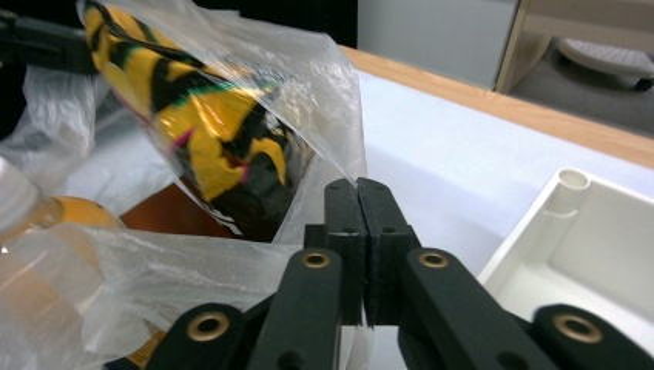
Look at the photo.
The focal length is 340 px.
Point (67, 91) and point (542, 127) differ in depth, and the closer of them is point (67, 91).
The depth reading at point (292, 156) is 15.1 cm.
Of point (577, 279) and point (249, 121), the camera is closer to point (249, 121).
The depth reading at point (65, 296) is 11.3 cm.
